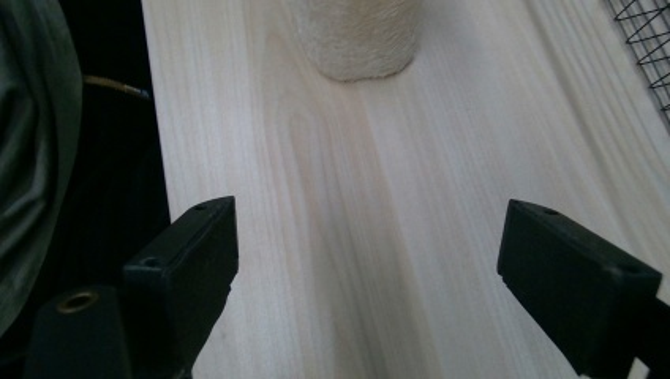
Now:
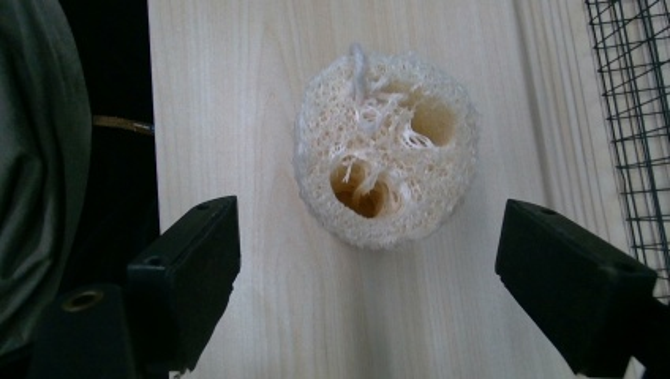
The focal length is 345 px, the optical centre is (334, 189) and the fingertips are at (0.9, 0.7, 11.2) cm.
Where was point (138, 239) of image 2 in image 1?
[135, 183]
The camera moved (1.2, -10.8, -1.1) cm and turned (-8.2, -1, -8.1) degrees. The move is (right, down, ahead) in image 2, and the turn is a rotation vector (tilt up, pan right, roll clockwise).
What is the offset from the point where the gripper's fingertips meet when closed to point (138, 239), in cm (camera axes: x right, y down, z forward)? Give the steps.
Same point in image 1: (135, 183)
Lens distortion: small
Corrected for the turn = (135, 183) rotated by (8.2, 1, 8.1) degrees = (146, 106)
Parallax in y = 106 - 239 = -133 px
Pixels from centre = 106 - 189 = -83 px
Depth = (focal length * move down - pixels from centre * move ahead) / parallax = (345 * (-10.8) - (-83) * (-1.1)) / (-133) = (-3726 - 91.3) / (-133) = -3817.3 / (-133) = 28.7 cm
Right of the camera ≈ -16.5 cm
Down from the camera ≈ 4.2 cm
Offset = (right, down, depth) - fingertips = (-16.5, 4.2, 28.7) - (0.9, 0.7, 11.2) = (-17.4, 3.5, 17.5) cm
Between the fingers? no
